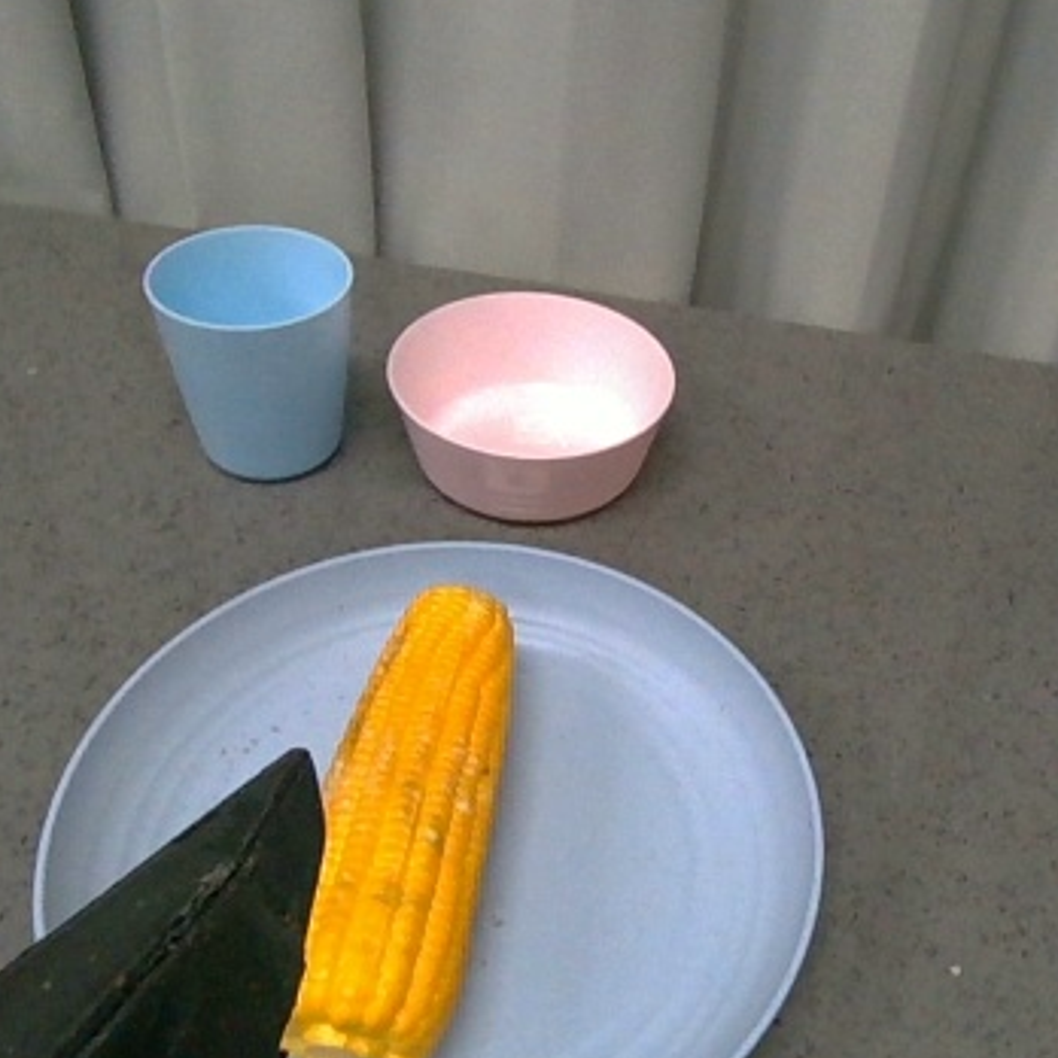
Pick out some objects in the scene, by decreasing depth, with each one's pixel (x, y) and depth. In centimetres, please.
pink bowl: [521, 405], 55.2 cm
blue cup: [250, 320], 50.2 cm

